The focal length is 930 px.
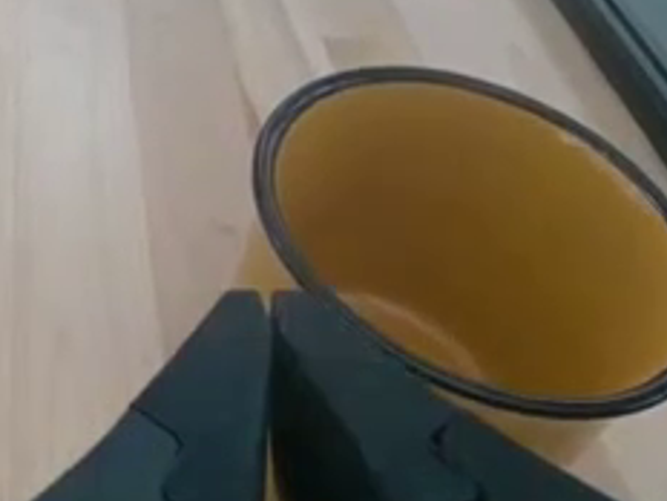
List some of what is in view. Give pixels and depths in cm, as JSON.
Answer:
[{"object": "orange cup", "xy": [478, 249], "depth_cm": 28.9}]

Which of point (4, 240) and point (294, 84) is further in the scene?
point (294, 84)

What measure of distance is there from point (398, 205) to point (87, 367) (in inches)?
4.13

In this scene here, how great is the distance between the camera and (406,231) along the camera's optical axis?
0.946ft

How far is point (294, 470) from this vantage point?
94 millimetres

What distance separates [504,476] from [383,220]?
217 mm

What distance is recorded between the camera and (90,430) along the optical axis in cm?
26.2

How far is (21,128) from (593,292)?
208 mm

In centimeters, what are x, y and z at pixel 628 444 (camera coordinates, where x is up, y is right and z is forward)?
(-6.2, 9.3, 32.4)

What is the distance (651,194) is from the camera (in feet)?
0.837

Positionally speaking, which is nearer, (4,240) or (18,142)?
(4,240)

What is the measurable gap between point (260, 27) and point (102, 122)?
0.108 meters

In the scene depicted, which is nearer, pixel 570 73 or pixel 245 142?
pixel 245 142

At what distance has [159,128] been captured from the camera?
36.1 cm

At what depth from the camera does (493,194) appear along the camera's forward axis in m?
0.280

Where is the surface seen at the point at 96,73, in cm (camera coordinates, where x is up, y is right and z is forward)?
(7.3, -9.8, 37.2)

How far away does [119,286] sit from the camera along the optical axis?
0.300m

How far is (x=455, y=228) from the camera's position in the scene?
28.7cm
